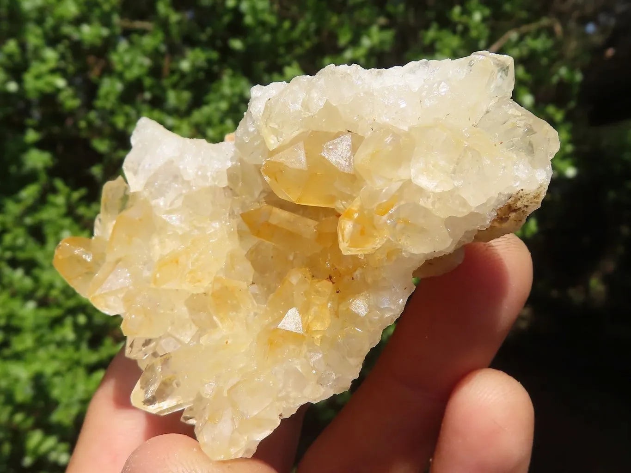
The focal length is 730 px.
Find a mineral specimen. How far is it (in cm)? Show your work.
Position in the image: (300, 233)
Edges: (126, 350), (512, 101)
Apparent size = sqrt((512 - 126)**2 + (350 - 101)**2) = 459 px
Real size ~ 8.5 cm
Depth = focal length * real size / apparent size = 730 * 8.5 / 459 = 13.5 cm
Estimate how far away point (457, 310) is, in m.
0.16
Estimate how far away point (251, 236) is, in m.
0.14
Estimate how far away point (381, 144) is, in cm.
12.9
